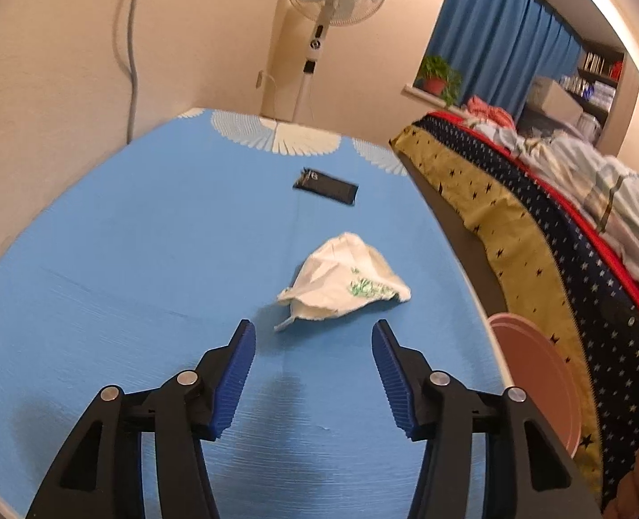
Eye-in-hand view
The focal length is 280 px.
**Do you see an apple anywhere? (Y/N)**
N

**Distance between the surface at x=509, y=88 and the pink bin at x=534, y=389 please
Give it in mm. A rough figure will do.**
approximately 2554 mm

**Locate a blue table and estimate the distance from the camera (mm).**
x=135, y=250, 193 mm

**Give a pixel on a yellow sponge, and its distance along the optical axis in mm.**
not visible

